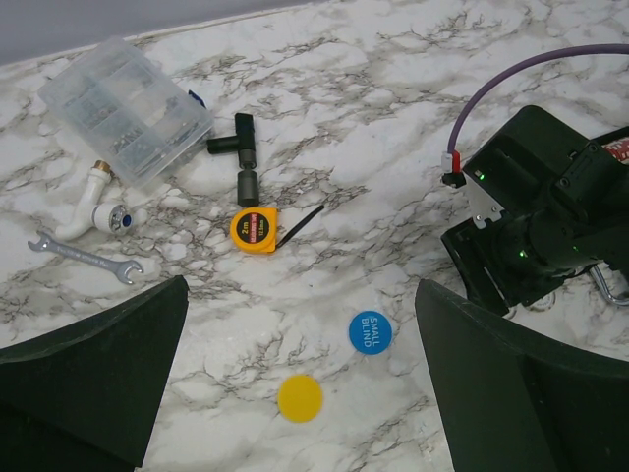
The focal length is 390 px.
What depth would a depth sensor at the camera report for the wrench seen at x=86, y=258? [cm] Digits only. 47.1
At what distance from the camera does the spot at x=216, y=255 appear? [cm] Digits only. 47.7
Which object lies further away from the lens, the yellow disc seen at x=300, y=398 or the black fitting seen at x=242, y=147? black fitting
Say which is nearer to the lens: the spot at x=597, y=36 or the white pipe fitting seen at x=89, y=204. white pipe fitting seen at x=89, y=204
